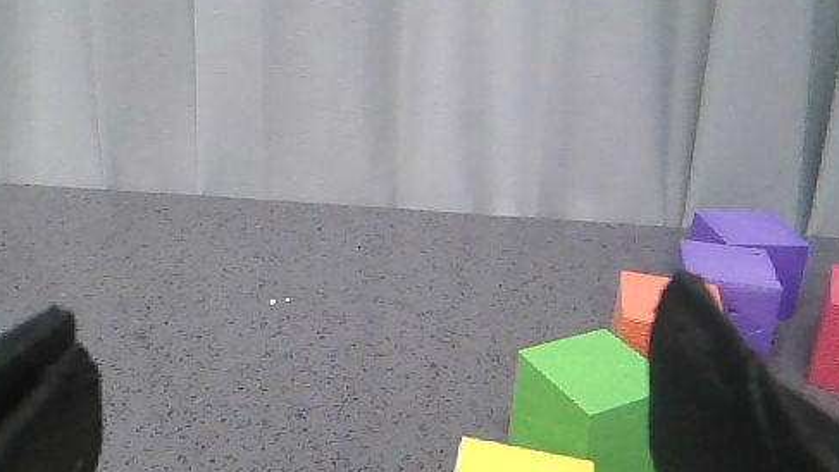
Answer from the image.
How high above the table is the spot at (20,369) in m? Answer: 0.263 metres
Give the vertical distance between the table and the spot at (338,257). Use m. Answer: 0.000 metres
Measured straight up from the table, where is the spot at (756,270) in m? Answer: 0.061 metres
